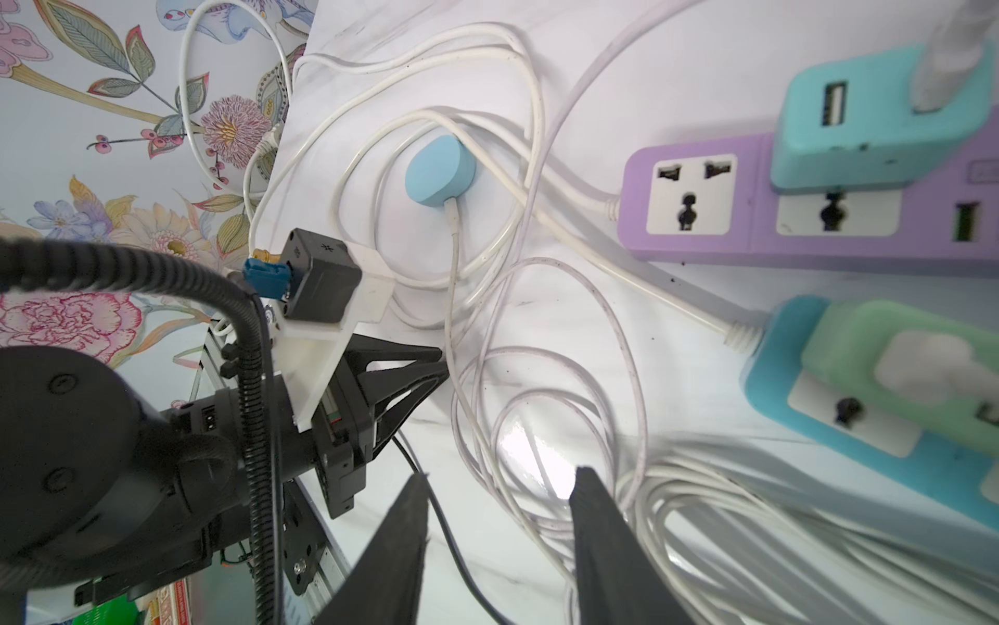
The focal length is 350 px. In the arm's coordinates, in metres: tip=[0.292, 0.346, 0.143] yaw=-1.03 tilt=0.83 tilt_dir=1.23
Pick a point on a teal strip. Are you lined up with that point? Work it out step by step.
Teal strip: at (864, 421)
Spot straight below the gripper: (616, 425)
Gap right in the picture ≈ 0.094 m
Gap up in the picture ≈ 0.016 m
Picture right, in the arm's axes = (cos(yaw), sin(yaw)) = (cos(-1.03), sin(-1.03)) = (0.515, -0.857)
Picture up, in the arm's axes = (-sin(yaw), cos(yaw)) = (0.857, 0.515)
Move = gap right * picture right + gap up * picture up = 0.094 * (0.515, -0.857) + 0.016 * (0.857, 0.515) = (0.062, -0.072) m
New position = tip + move = (0.292, 0.346) + (0.062, -0.072) = (0.354, 0.274) m
Distance to move = sqrt(0.062^2 + (-0.072)^2) = 0.095 m
Lined up (within 0.02 m)? 0.095 >= 0.02, so no
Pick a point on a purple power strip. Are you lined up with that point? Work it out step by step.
Purple power strip: at (756, 216)
Spot straight below the gripper: (616, 425)
Gap right in the picture ≈ 0.068 m
Gap up in the picture ≈ 0.091 m
Picture right, in the arm's axes = (cos(yaw), sin(yaw)) = (cos(-1.03), sin(-1.03)) = (0.515, -0.857)
Picture up, in the arm's axes = (-sin(yaw), cos(yaw)) = (0.857, 0.515)
Move = gap right * picture right + gap up * picture up = 0.068 * (0.515, -0.857) + 0.091 * (0.857, 0.515) = (0.113, -0.011) m
New position = tip + move = (0.292, 0.346) + (0.113, -0.011) = (0.405, 0.335) m
Distance to move = sqrt(0.113^2 + (-0.011)^2) = 0.114 m
Lined up (within 0.02 m)? 0.114 >= 0.02, so no
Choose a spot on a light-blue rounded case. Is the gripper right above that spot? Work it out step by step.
Light-blue rounded case: at (440, 170)
Spot straight below the gripper: (616, 425)
Gap right in the picture ≈ -0.119 m
Gap up in the picture ≈ 0.167 m
Picture right, in the arm's axes = (cos(yaw), sin(yaw)) = (cos(-1.03), sin(-1.03)) = (0.515, -0.857)
Picture up, in the arm's axes = (-sin(yaw), cos(yaw)) = (0.857, 0.515)
Move = gap right * picture right + gap up * picture up = -0.119 * (0.515, -0.857) + 0.167 * (0.857, 0.515) = (0.082, 0.188) m
New position = tip + move = (0.292, 0.346) + (0.082, 0.188) = (0.374, 0.534) m
Distance to move = sqrt(0.082^2 + 0.188^2) = 0.205 m
Lined up (within 0.02 m)? 0.205 >= 0.02, so no
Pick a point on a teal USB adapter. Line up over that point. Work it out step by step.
Teal USB adapter: at (876, 124)
Spot straight below the gripper: (616, 425)
Gap right in the picture ≈ 0.095 m
Gap up in the picture ≈ 0.097 m
Picture right, in the arm's axes = (cos(yaw), sin(yaw)) = (cos(-1.03), sin(-1.03)) = (0.515, -0.857)
Picture up, in the arm's axes = (-sin(yaw), cos(yaw)) = (0.857, 0.515)
Move = gap right * picture right + gap up * picture up = 0.095 * (0.515, -0.857) + 0.097 * (0.857, 0.515) = (0.132, -0.031) m
New position = tip + move = (0.292, 0.346) + (0.132, -0.031) = (0.424, 0.315) m
Distance to move = sqrt(0.132^2 + (-0.031)^2) = 0.136 m
Lined up already (within 0.02 m)? 0.136 >= 0.02, so no
